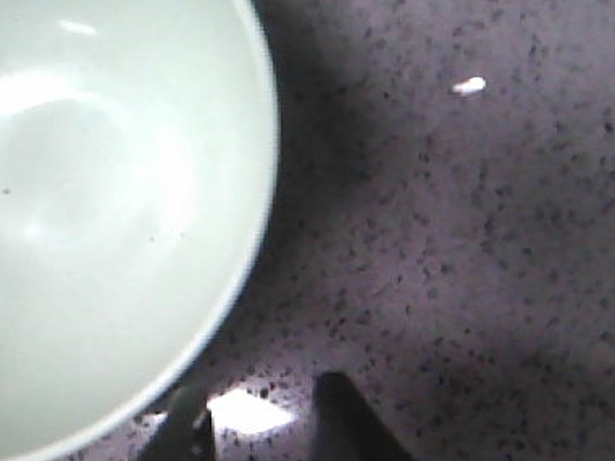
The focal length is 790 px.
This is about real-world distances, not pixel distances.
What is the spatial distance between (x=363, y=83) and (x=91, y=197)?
7.7cm

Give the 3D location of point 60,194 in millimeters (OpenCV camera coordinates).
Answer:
(-64, -9, 204)

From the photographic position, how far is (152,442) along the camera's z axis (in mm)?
94

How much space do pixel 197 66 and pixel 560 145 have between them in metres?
0.090

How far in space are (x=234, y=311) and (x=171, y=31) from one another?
0.071 metres

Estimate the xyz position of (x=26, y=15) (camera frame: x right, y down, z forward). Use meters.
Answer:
(-0.070, -0.053, 0.194)

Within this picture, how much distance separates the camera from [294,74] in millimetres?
210

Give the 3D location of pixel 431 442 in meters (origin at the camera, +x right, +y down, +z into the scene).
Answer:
(0.029, 0.051, 0.193)

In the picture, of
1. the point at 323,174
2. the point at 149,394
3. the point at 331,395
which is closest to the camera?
the point at 331,395

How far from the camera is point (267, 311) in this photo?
0.661ft

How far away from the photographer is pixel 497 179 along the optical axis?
200 millimetres

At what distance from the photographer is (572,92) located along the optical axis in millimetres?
201

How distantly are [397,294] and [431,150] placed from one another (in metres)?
0.037

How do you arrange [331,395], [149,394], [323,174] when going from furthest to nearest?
[323,174] > [149,394] > [331,395]

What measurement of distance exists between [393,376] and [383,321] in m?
0.013

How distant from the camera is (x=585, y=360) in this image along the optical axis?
19.2cm

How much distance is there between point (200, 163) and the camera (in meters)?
0.193

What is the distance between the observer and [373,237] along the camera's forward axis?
201 millimetres

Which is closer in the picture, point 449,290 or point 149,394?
point 149,394

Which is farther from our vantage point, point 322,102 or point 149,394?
point 322,102

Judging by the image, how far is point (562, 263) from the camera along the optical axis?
0.641 ft

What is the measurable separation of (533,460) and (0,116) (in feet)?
0.517
